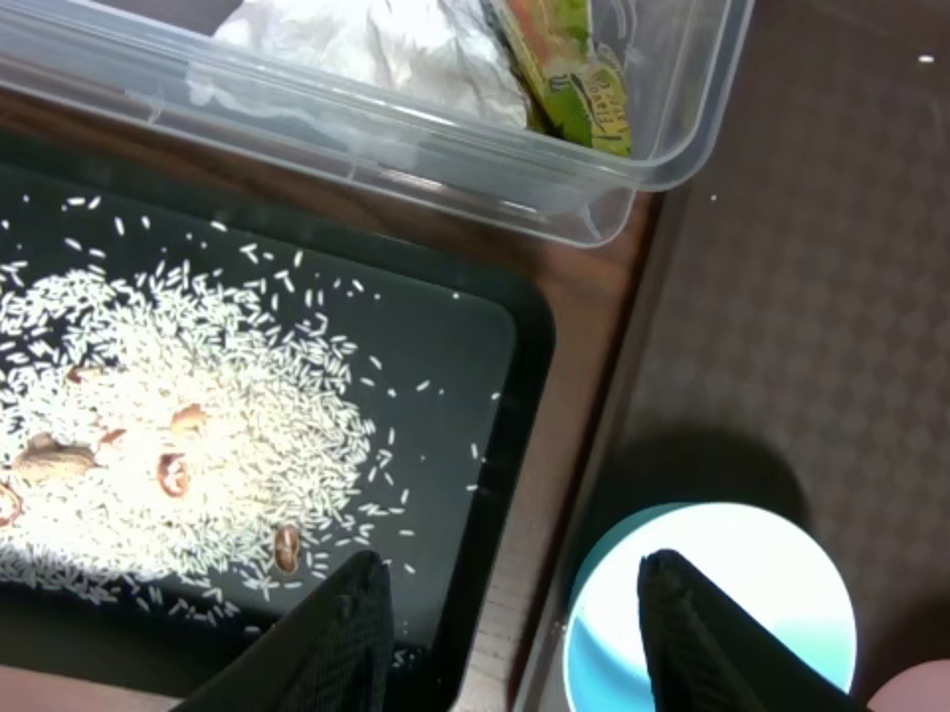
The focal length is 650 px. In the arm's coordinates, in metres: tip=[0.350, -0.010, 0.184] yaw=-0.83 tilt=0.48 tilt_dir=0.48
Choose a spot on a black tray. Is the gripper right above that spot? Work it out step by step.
Black tray: at (475, 424)
Going straight down, the gripper lands at: (448, 435)
Error right in the picture ≈ 0.012 m
Error up in the picture ≈ 0.005 m
Picture right, in the arm's axes = (cos(yaw), sin(yaw)) = (cos(-0.83), sin(-0.83)) = (0.675, -0.738)
Picture up, in the arm's axes = (-sin(yaw), cos(yaw)) = (0.738, 0.675)
Move = error right × picture right + error up × picture up = 0.012 × (0.675, -0.738) + 0.005 × (0.738, 0.675) = (0.012, -0.005) m
Target = tip + move = (0.350, -0.010) + (0.012, -0.005) = (0.362, -0.015) m
Length of the move = √(0.012² + (-0.005)²) = 0.013 m
Lined up (within 0.02 m)? 0.013 < 0.02, so yes
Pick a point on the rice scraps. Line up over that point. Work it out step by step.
Rice scraps: at (131, 398)
Going straight down, the gripper lands at: (448, 435)
Error right in the picture ≈ -0.133 m
Error up in the picture ≈ 0.016 m
Picture right, in the arm's axes = (cos(yaw), sin(yaw)) = (cos(-0.83), sin(-0.83)) = (0.675, -0.738)
Picture up, in the arm's axes = (-sin(yaw), cos(yaw)) = (0.738, 0.675)
Move = error right × picture right + error up × picture up = -0.133 × (0.675, -0.738) + 0.016 × (0.738, 0.675) = (-0.078, 0.109) m
Target = tip + move = (0.350, -0.010) + (-0.078, 0.109) = (0.272, 0.099) m
Length of the move = √((-0.078)² + 0.109²) = 0.134 m
Lined up already (within 0.02 m)? 0.134 ≥ 0.02, so no
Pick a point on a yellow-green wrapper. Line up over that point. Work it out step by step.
Yellow-green wrapper: at (574, 82)
Going straight down, the gripper lands at: (448, 435)
Error right in the picture ≈ 0.039 m
Error up in the picture ≈ 0.131 m
Picture right, in the arm's axes = (cos(yaw), sin(yaw)) = (cos(-0.83), sin(-0.83)) = (0.675, -0.738)
Picture up, in the arm's axes = (-sin(yaw), cos(yaw)) = (0.738, 0.675)
Move = error right × picture right + error up × picture up = 0.039 × (0.675, -0.738) + 0.131 × (0.738, 0.675) = (0.123, 0.060) m
Target = tip + move = (0.350, -0.010) + (0.123, 0.060) = (0.473, 0.050) m
Length of the move = √(0.123² + 0.060²) = 0.137 m
Lined up already (within 0.02 m)? 0.137 ≥ 0.02, so no
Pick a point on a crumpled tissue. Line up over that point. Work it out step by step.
Crumpled tissue: at (369, 42)
Going straight down, the gripper lands at: (448, 435)
Error right in the picture ≈ -0.036 m
Error up in the picture ≈ 0.161 m
Picture right, in the arm's axes = (cos(yaw), sin(yaw)) = (cos(-0.83), sin(-0.83)) = (0.675, -0.738)
Picture up, in the arm's axes = (-sin(yaw), cos(yaw)) = (0.738, 0.675)
Move = error right × picture right + error up × picture up = -0.036 × (0.675, -0.738) + 0.161 × (0.738, 0.675) = (0.095, 0.135) m
Target = tip + move = (0.350, -0.010) + (0.095, 0.135) = (0.445, 0.125) m
Length of the move = √(0.095² + 0.135²) = 0.165 m
Lined up already (within 0.02 m)? 0.165 ≥ 0.02, so no
